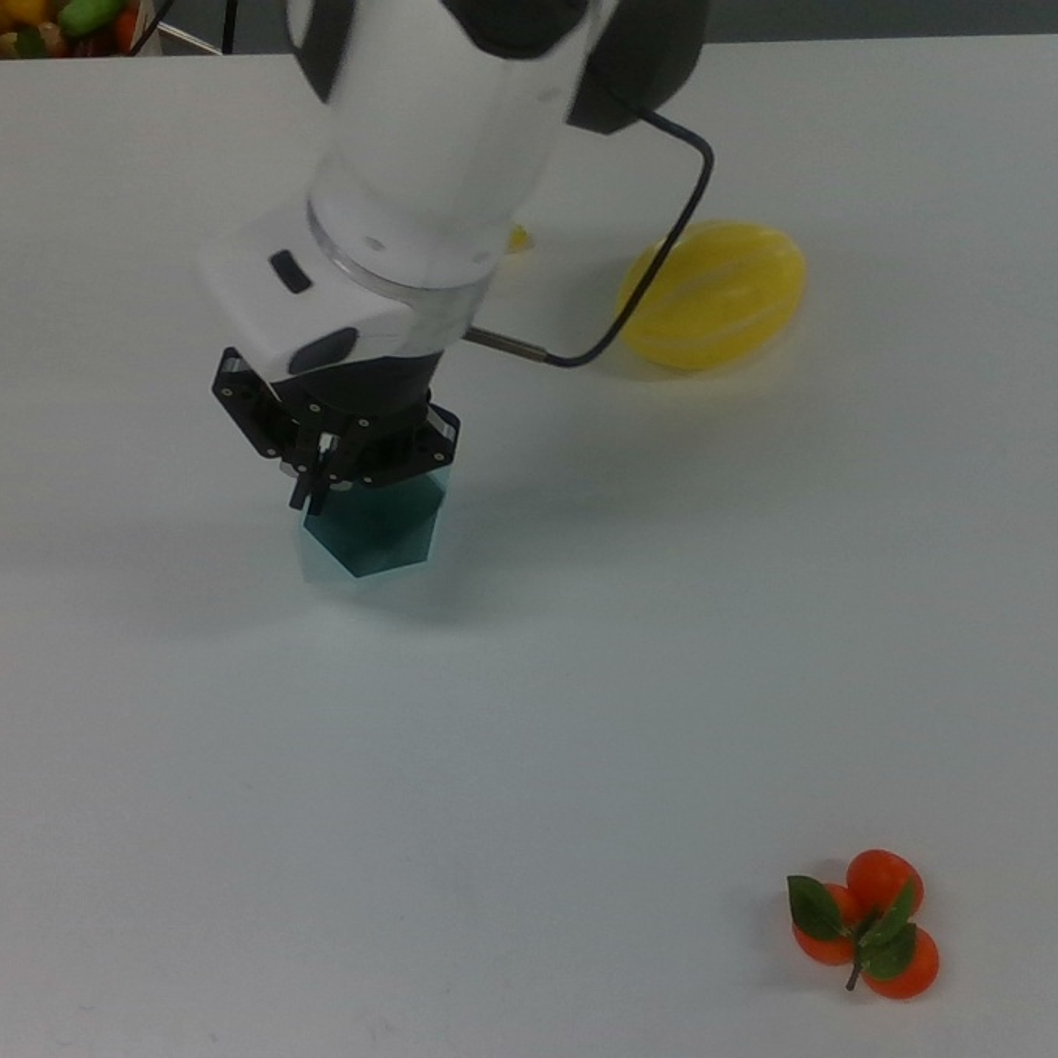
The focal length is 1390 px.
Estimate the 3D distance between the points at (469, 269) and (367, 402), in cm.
10.0
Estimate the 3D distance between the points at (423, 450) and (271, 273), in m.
0.162
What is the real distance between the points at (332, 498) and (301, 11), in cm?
27.9
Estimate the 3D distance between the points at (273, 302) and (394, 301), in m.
0.050
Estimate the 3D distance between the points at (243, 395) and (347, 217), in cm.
16.3
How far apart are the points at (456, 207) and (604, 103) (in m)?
0.116
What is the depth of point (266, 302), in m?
0.571
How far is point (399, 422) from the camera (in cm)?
69.9
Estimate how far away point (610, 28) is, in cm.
58.4
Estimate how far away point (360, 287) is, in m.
0.577
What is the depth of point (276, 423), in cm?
73.4
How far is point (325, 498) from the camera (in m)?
0.767
